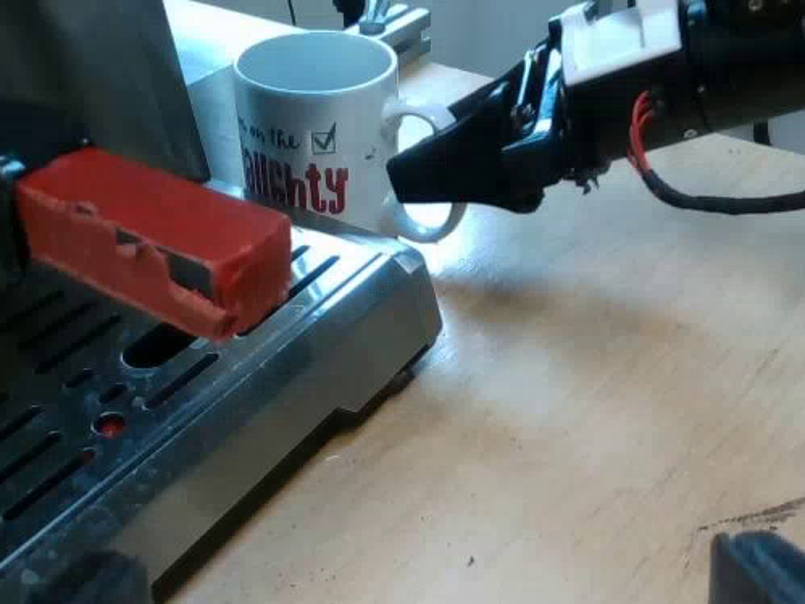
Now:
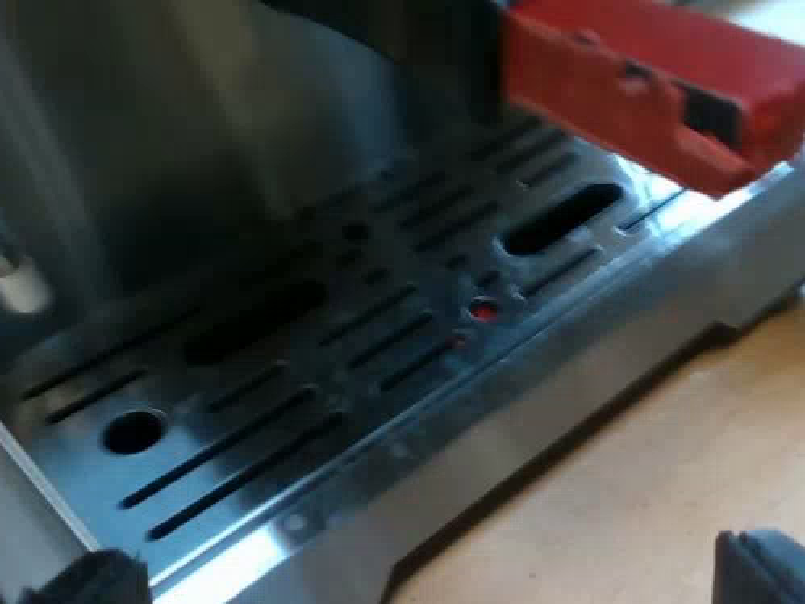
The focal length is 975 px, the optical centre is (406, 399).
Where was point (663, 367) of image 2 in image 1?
[301, 454]
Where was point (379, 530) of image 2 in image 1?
out of view
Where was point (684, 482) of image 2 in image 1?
[324, 558]
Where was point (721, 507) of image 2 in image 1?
[358, 576]
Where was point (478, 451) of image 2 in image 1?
hidden
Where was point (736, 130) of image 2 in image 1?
[211, 286]
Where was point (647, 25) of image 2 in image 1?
[141, 195]
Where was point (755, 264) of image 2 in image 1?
[365, 352]
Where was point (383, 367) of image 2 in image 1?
[8, 495]
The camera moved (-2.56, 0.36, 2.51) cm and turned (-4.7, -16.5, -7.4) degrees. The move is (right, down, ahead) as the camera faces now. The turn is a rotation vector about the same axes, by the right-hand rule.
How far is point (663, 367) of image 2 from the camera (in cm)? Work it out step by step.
Match in image 1: (301, 454)
Lens distortion: small
With the camera's turn undone = (301, 454) rotated by (4.7, 16.5, 7.4) degrees = (582, 378)
Disparity in x = 582 - 663 = -81 px
Pixels from centre = 582 - 406 = 176 px
Depth = (focal length * move right - pixels from centre * move ahead) / disparity = (975 * (-2.56) - 176 * 2.51) / (-81) = (-2496 - 441.76) / (-81) = -2937.76 / (-81) = 36.3 cm
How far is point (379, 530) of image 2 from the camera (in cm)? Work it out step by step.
Match in image 1: out of view, so can't triangulate
Depth by eye: about 28.1 cm
